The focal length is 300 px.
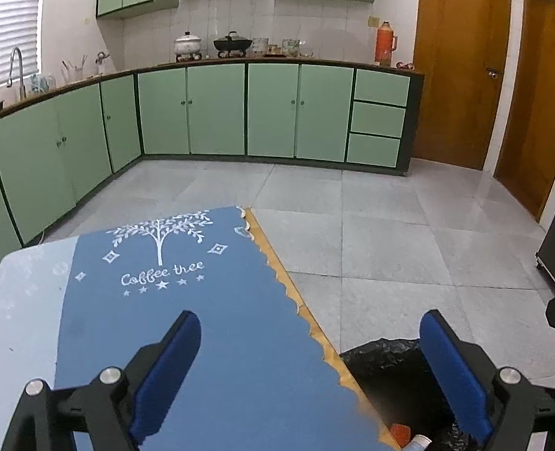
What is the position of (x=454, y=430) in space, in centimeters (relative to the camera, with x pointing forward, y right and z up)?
(39.4, 31.9, -38.4)

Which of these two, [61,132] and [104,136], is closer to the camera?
[61,132]

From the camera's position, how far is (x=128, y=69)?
8.195 feet

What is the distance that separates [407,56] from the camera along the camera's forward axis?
208.2cm

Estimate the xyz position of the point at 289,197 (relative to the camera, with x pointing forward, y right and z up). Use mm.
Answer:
(1775, 70, 165)

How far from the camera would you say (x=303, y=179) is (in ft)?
6.559

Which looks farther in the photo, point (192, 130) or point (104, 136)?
point (192, 130)

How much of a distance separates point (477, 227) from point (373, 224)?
26.60 inches

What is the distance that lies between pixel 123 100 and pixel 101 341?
7.244ft

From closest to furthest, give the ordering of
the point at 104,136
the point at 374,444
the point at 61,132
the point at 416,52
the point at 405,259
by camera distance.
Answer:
1. the point at 374,444
2. the point at 405,259
3. the point at 61,132
4. the point at 104,136
5. the point at 416,52

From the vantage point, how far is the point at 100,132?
1.775m

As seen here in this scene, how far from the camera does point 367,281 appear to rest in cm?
115.6

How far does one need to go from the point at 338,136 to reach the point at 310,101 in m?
0.320

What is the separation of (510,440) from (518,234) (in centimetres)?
201.9

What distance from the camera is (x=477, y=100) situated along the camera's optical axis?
2116mm

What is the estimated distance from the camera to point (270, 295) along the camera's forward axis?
396 mm

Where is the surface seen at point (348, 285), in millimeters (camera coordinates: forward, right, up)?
(1139, 273, -236)

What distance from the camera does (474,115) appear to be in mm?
2199

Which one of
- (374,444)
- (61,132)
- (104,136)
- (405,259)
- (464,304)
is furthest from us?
(104,136)

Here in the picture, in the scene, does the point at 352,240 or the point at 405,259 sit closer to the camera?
the point at 405,259

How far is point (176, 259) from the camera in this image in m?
0.454

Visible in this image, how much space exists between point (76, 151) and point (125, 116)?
0.605 metres

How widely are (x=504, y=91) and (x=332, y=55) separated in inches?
63.32
